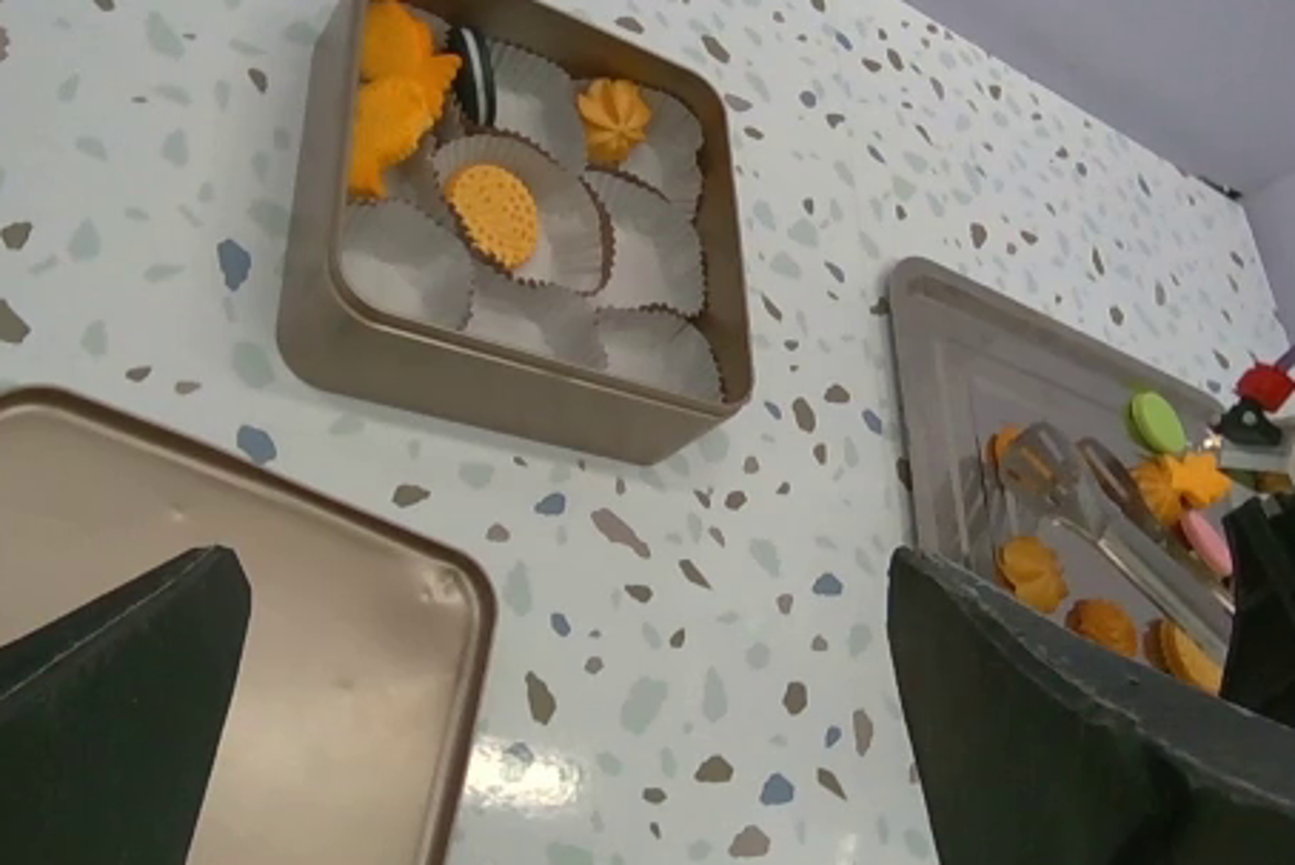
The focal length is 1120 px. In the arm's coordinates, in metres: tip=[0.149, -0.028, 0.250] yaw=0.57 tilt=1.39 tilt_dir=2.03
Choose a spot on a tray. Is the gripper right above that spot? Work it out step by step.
Tray: pixel (349, 346)
Spot straight below the gripper: (159, 813)
Offset right in the picture: about 0.028 m
Offset up in the picture: about 0.151 m
Picture right, in the arm's axes = (cos(yaw), sin(yaw)) = (cos(0.57), sin(0.57)) = (0.842, 0.540)
Picture up, in the arm's axes = (-sin(yaw), cos(yaw)) = (-0.540, 0.842)
Move = offset right * picture right + offset up * picture up = 0.028 * (0.842, 0.540) + 0.151 * (-0.540, 0.842) = (-0.058, 0.142) m
New position = tip + move = (0.149, -0.028) + (-0.058, 0.142) = (0.091, 0.114) m
Distance to move = sqrt((-0.058)^2 + 0.142^2) = 0.153 m
Lined up (within 0.02 m)? 0.153 >= 0.02, so no
